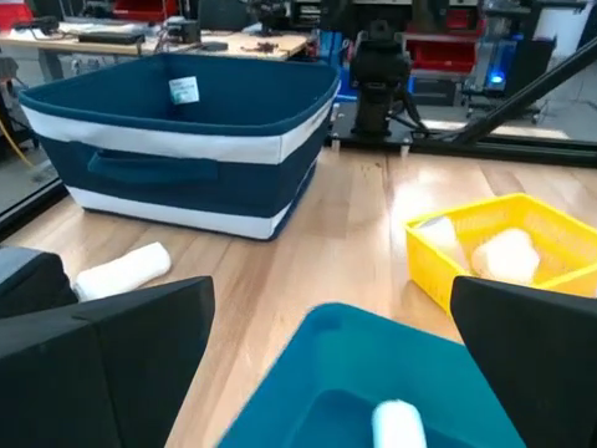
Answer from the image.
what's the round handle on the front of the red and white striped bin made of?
the bin is navy and white, not red
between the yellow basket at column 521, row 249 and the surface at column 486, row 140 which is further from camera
the surface at column 486, row 140
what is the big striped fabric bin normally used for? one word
storage
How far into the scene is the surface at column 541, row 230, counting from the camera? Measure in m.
approximately 0.373 meters
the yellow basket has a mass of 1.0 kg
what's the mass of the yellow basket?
1.0 kg
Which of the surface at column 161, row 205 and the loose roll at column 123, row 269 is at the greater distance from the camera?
the surface at column 161, row 205
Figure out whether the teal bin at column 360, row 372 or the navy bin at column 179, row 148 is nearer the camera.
the teal bin
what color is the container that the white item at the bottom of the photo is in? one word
teal
